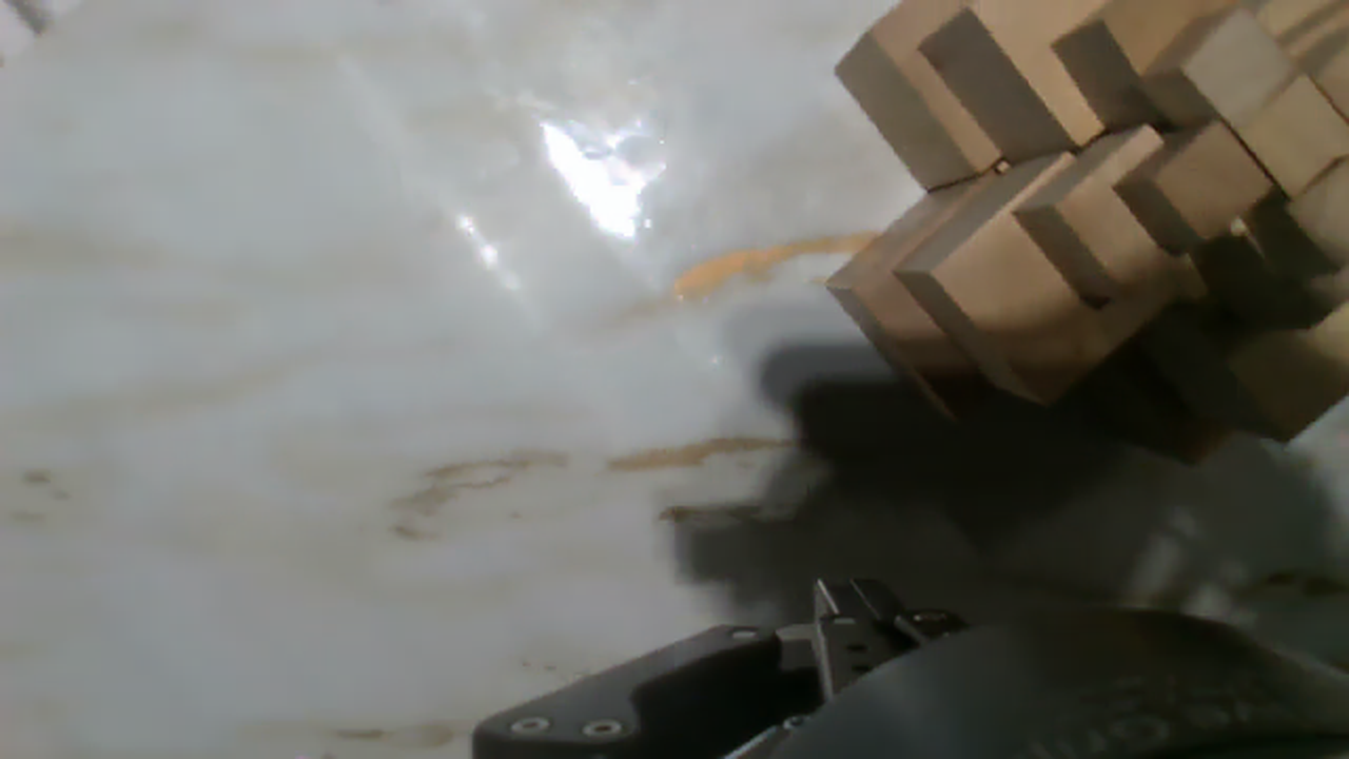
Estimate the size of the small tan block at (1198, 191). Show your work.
Physical span ≈ 2.3 cm
Opposite edges: (1161, 150), (1230, 226)
Apparent span = √((1230 − 1161)² + (226 − 150)²) = 103 px
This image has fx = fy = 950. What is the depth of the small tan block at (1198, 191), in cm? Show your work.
Depth = focal length × physical span ÷ apparent span = 950 × 2.3 ÷ 103 = 21.2 cm
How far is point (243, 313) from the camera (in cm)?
36.8
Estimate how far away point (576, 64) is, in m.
0.358
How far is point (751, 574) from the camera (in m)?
0.384
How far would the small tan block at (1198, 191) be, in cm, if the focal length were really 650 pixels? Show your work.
Depth = focal length × physical span ÷ apparent span = 650 × 2.3 ÷ 103 = 14.5 cm
